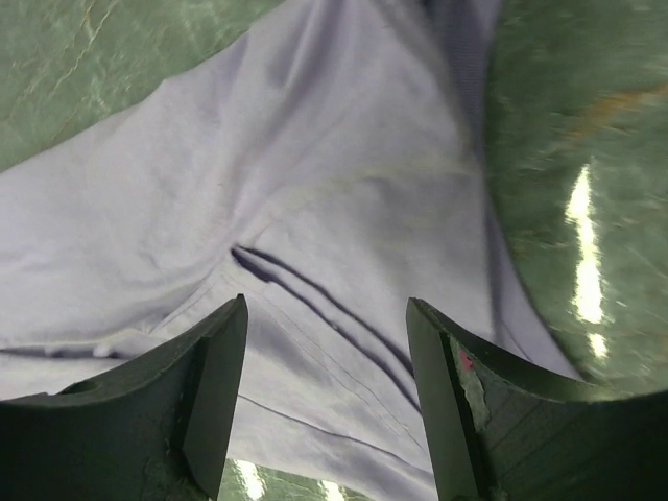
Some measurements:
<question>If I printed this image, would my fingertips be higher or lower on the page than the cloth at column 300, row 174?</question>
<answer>lower</answer>
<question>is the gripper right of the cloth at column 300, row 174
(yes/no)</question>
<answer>yes</answer>
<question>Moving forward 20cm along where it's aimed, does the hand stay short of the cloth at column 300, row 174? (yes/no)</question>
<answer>no</answer>
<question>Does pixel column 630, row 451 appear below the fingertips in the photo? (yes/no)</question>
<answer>yes</answer>
